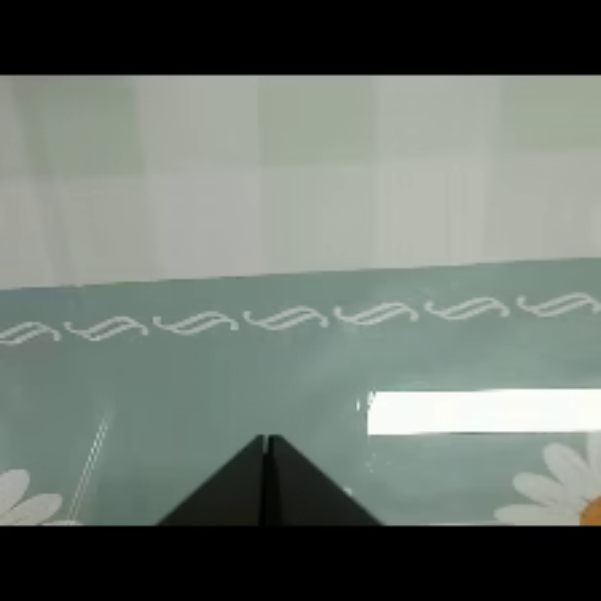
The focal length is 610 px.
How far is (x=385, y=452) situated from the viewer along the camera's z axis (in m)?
0.303

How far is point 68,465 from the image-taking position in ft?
0.986

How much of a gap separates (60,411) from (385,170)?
0.589 ft

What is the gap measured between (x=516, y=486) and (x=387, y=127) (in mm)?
198

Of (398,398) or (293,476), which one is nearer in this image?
(293,476)

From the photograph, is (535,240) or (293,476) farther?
(535,240)

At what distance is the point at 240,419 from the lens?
291 mm

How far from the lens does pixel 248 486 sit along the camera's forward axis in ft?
0.497

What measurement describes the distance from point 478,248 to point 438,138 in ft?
0.164

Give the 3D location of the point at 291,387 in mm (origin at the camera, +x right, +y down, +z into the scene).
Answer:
(14, 25, 284)

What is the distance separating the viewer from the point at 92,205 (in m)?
0.238

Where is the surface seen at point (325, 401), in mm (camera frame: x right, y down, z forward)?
(30, 32, 288)

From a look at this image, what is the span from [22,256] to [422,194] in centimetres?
16.1

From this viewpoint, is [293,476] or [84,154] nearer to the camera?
[293,476]

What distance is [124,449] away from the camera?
297 mm

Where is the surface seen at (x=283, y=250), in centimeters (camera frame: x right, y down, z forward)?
(0.9, -3.4, 25.0)

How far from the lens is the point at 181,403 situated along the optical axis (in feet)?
0.939

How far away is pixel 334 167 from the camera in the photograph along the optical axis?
0.771 ft

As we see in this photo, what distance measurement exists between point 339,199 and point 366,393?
9.4cm

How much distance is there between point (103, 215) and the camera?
0.787 feet

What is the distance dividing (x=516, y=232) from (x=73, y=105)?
0.178 m
